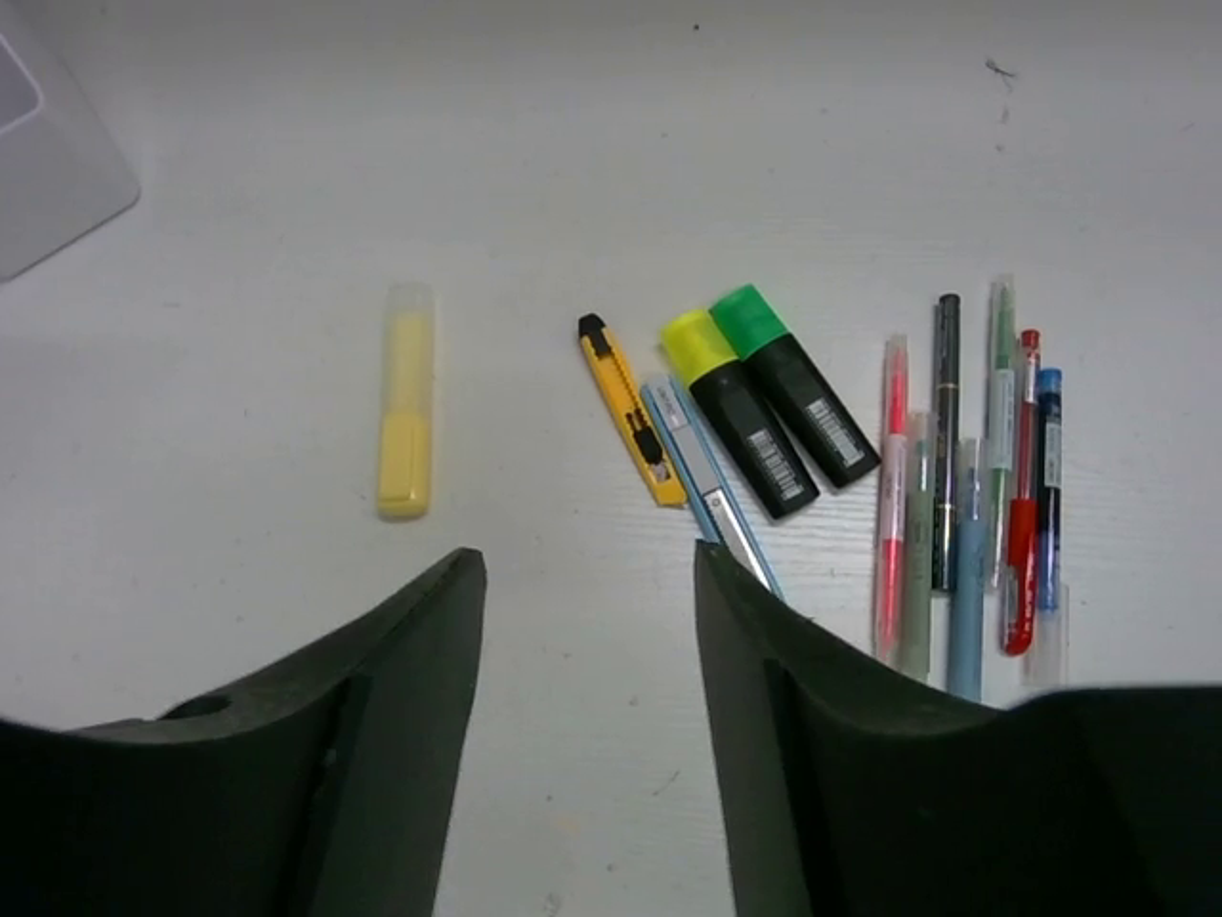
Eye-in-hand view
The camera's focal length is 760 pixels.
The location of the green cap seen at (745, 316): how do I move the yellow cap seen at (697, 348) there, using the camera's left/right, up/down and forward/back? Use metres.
0.023 m right; 0.016 m up; 0.003 m forward.
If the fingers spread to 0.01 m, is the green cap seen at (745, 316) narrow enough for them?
No.
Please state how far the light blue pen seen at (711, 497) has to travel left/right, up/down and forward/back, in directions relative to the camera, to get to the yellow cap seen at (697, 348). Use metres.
0.004 m left; 0.068 m up; 0.013 m forward.
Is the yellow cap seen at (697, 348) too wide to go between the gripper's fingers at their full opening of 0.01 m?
Yes.
